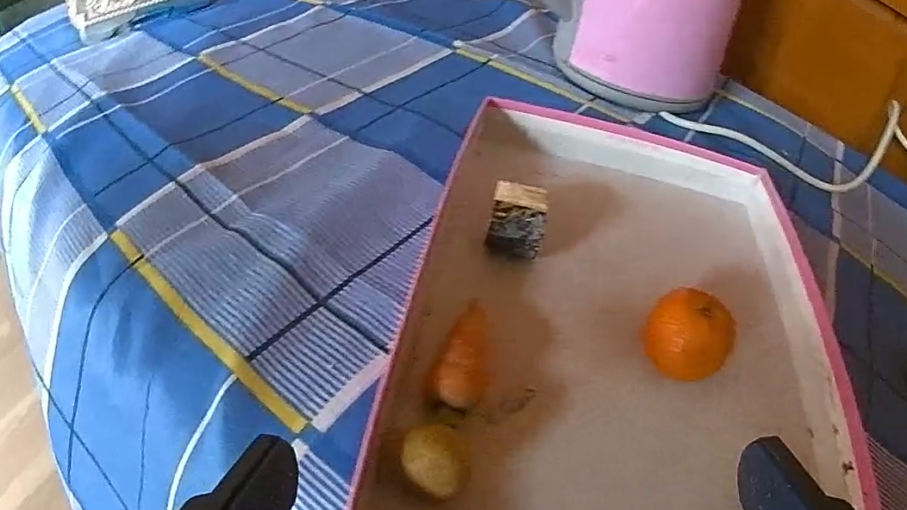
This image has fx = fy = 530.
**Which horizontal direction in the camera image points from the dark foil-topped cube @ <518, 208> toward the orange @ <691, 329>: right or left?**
Right

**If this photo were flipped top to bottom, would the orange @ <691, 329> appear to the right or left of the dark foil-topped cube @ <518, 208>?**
Right

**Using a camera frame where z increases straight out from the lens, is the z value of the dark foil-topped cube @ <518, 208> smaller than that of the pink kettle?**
Yes

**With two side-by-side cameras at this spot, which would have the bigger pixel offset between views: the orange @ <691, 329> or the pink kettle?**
The orange

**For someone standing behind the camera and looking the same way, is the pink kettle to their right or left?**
Right

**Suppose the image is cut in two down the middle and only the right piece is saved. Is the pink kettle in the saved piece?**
Yes

